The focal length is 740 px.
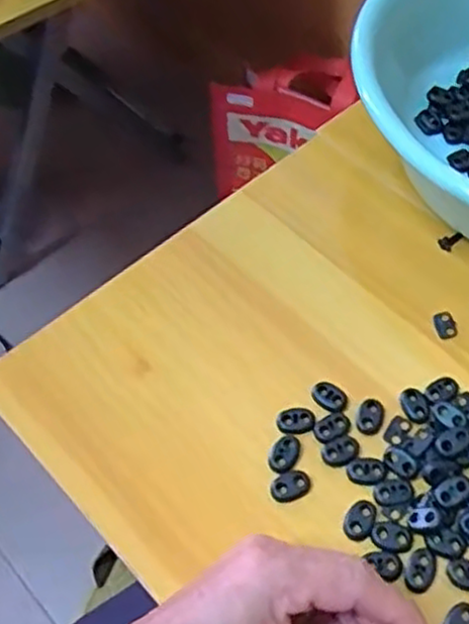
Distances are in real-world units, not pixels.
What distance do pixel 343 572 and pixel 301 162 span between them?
316mm

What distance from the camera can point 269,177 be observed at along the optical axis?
21.45 inches

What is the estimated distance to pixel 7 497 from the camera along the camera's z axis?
2.950 feet

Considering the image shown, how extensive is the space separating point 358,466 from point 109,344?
0.17 metres

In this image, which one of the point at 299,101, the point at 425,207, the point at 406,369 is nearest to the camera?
the point at 406,369

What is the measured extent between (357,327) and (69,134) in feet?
2.18

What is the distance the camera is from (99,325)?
1.584ft

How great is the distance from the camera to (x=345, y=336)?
46.3cm

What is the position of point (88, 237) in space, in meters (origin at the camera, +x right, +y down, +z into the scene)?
(-0.212, -0.111, 1.123)

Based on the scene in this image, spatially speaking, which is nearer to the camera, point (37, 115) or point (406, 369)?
point (406, 369)

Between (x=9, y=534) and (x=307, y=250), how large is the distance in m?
0.56

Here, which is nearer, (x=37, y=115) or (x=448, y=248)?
(x=448, y=248)

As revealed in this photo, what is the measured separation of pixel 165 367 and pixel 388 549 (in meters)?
0.17

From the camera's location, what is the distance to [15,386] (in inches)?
18.63

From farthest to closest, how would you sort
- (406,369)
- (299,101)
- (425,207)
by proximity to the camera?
(299,101) → (425,207) → (406,369)

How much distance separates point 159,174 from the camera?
1122 mm

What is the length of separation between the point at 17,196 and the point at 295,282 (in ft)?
2.16

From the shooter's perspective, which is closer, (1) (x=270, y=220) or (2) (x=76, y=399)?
(2) (x=76, y=399)

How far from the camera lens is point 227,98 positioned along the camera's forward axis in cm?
89.8

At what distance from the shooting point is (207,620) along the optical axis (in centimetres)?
32.5

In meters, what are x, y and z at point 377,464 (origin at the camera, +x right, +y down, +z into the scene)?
(0.081, 0.086, 0.417)

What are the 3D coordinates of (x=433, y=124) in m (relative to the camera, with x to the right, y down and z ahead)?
(0.152, -0.144, 0.549)

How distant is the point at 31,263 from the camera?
1.11 metres
